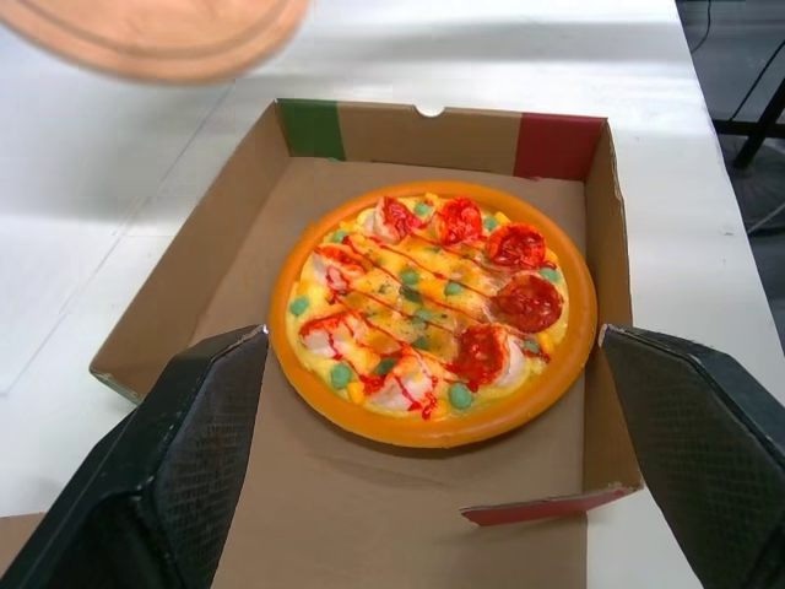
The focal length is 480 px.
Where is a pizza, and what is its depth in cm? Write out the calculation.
Location: (426, 312)
Opposite edges: (305, 260), (551, 356)
Size in pixels = sqrt((551 - 305)**2 + (356 - 260)**2) = 264 px
True size ~ 13.9 cm
Distance = focal length * true size / size in pixels = 480 * 13.9 / 264 = 25.3 cm
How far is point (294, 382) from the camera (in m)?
0.229
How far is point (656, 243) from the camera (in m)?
0.288
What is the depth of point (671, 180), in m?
0.319
